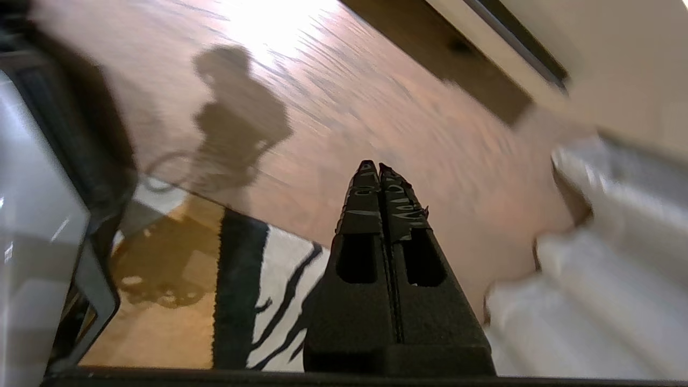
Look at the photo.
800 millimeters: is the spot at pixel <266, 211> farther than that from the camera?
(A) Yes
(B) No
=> B
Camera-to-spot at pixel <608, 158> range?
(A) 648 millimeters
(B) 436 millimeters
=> A
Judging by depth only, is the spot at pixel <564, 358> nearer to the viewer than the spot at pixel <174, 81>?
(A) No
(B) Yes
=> A
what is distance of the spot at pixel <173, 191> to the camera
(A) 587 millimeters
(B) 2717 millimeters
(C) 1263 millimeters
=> A
